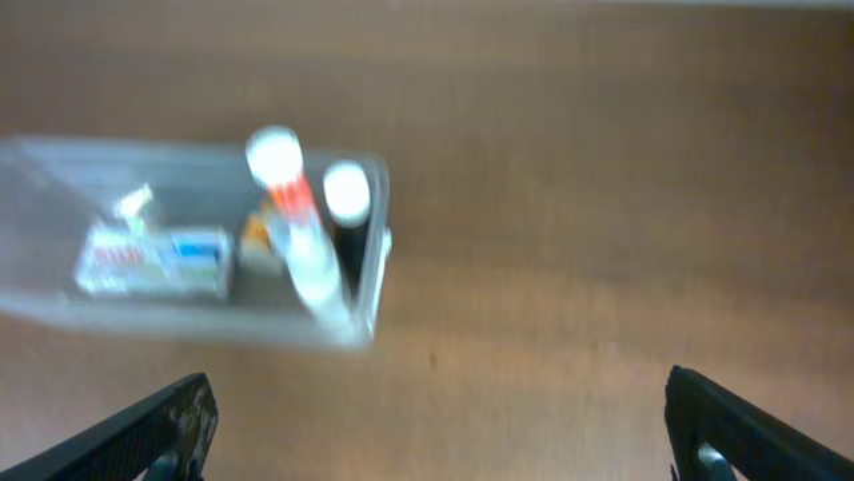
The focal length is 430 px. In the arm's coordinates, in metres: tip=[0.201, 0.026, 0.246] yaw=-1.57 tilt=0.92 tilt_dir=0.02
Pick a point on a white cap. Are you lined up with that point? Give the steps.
White cap: pixel (344, 181)
Where the gripper would land, going straight down: (430, 448)
Error right in the picture ≈ -0.058 m
Error up in the picture ≈ 0.161 m
Picture right, in the arm's axes = (cos(yaw), sin(yaw)) = (cos(-1.57), sin(-1.57)) = (0.001, -1.000)
Picture up, in the arm's axes = (-sin(yaw), cos(yaw)) = (1.000, 0.001)
Move = error right * picture right + error up * picture up = -0.058 * (0.001, -1.000) + 0.161 * (1.000, 0.001) = (0.161, 0.058) m
Goal = tip + move = (0.201, 0.026) + (0.161, 0.058) = (0.362, 0.084) m
Length of the move = sqrt(0.161^2 + 0.058^2) = 0.171 m
Lined up (within 0.02 m)? 0.171 >= 0.02, so no
